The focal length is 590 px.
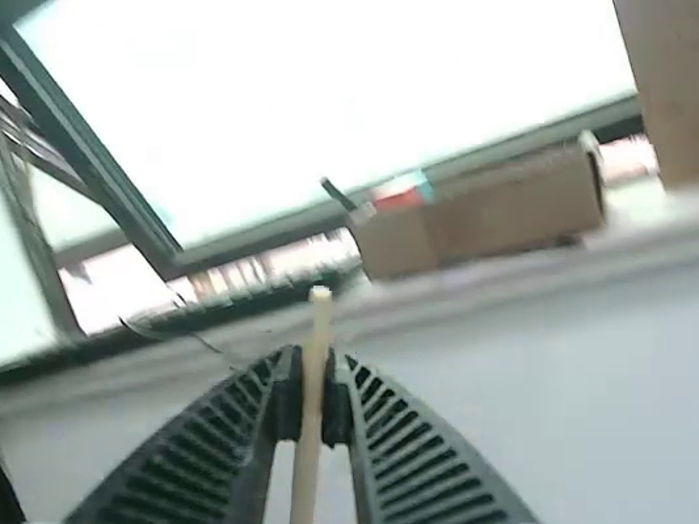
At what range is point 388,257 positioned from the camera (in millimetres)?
451

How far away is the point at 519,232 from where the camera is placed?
40.5 cm

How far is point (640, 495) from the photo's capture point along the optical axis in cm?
44.9

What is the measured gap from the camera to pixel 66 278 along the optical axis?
2.793 ft

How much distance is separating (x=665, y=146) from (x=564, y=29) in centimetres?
30.7

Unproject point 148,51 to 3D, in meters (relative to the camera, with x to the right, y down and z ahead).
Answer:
(-0.289, -0.303, 0.848)

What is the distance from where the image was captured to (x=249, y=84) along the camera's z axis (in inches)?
32.16

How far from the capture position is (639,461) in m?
0.443

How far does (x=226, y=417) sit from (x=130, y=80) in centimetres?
87.8

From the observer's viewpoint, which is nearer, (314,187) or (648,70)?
(648,70)

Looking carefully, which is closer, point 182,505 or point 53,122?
point 182,505

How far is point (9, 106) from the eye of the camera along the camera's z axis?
880mm

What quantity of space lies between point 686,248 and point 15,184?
84.1 cm

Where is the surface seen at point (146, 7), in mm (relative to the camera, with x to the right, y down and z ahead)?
(-284, -357, 823)

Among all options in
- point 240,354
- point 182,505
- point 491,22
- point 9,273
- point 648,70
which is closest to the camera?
point 182,505

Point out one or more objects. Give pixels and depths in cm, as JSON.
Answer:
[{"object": "chopstick", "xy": [307, 485], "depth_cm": 13.3}]

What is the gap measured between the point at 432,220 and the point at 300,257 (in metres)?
0.482

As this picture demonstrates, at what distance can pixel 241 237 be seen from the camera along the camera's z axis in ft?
2.963
